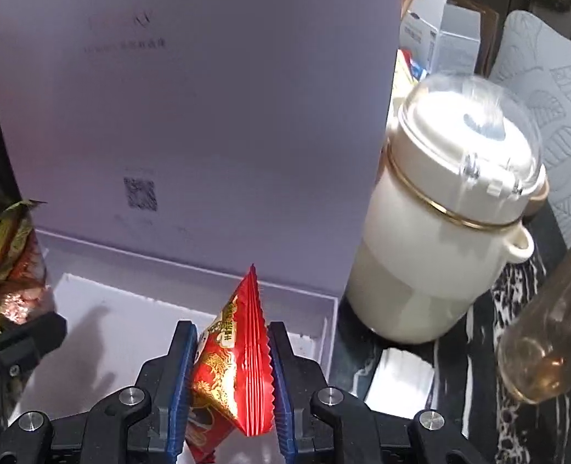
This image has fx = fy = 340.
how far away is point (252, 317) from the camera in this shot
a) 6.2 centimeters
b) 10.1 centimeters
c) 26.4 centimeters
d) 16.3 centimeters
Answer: b
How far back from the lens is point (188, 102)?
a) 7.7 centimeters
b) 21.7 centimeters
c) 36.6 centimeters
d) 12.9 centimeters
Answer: d
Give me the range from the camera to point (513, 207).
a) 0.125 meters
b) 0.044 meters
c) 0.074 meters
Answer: a
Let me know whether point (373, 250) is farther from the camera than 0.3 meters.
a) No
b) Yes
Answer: a
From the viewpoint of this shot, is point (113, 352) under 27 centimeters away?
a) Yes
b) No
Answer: a
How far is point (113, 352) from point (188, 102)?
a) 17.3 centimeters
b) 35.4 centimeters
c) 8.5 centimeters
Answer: a
